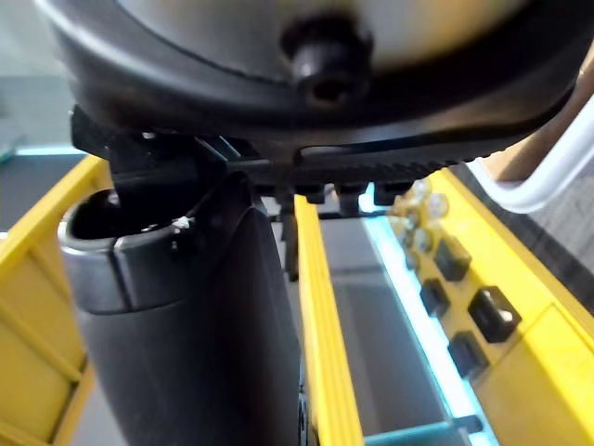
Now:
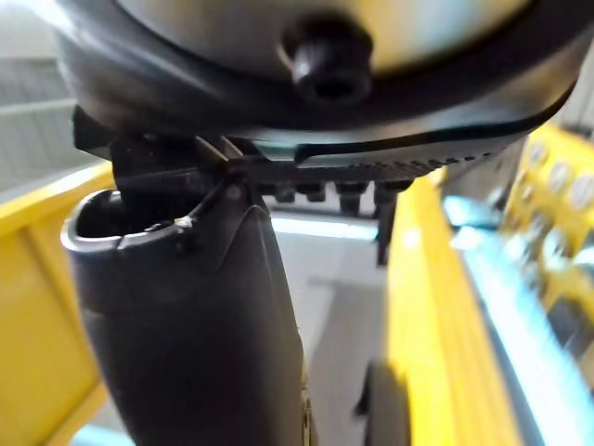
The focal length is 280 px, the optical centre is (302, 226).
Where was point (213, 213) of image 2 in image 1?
on the gripper
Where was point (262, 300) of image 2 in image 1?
on the gripper
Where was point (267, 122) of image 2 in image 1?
on the gripper
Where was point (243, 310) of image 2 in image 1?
on the gripper
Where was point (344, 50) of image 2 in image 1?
on the gripper
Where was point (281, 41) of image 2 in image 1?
on the gripper
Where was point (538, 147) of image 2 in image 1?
hidden
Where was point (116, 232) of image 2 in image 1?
on the gripper
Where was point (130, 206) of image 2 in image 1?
on the gripper
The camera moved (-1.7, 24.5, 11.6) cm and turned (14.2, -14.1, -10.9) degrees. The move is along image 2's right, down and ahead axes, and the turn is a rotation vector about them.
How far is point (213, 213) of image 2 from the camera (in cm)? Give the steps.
Same point in image 1: it moves with the camera, so can't triangulate
Estimated depth ≈ 6.3 cm
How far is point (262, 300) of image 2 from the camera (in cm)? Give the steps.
Same point in image 1: it moves with the camera, so can't triangulate
Estimated depth ≈ 7.8 cm
